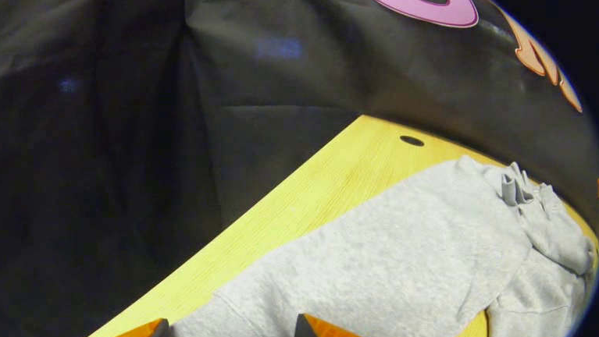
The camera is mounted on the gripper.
Which is closest to the camera between point (x=212, y=122) and point (x=70, y=190)?

Point (x=70, y=190).

Which is closest to the camera between point (x=95, y=115) and point (x=175, y=40)?

Point (x=95, y=115).

Which is closest to the camera between point (x=330, y=332) and point (x=189, y=62)?

Point (x=330, y=332).

Work out how far point (x=335, y=131) is from the camera's viewpoint. Answer in inches. No need to be exact.

25 inches.

